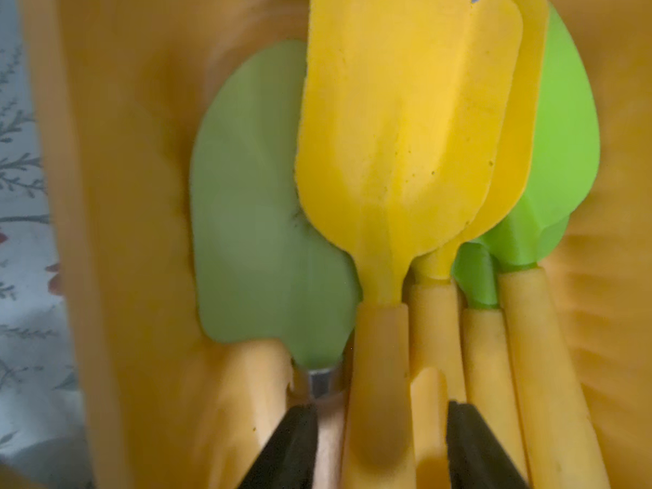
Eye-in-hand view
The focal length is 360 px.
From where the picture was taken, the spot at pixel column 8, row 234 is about 13.1 centimetres away.
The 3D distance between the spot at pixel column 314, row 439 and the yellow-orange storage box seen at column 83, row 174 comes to 7.7 centimetres.
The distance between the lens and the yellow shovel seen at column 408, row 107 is 10.4 centimetres.
